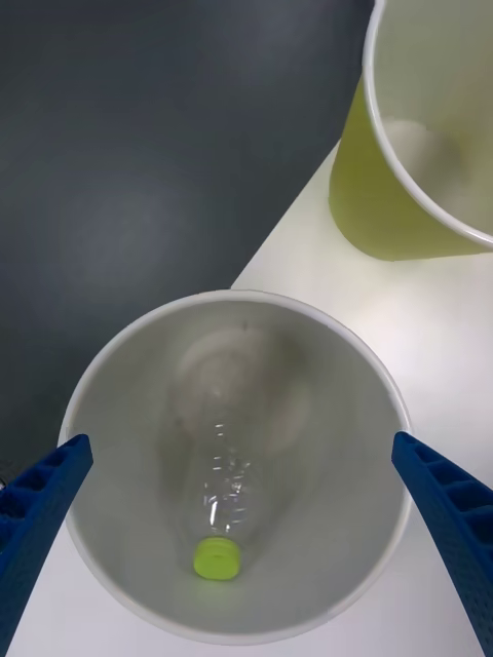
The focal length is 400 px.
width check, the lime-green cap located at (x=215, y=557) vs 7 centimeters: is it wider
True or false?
false
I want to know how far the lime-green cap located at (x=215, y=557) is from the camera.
About 27.6 centimeters from the camera.
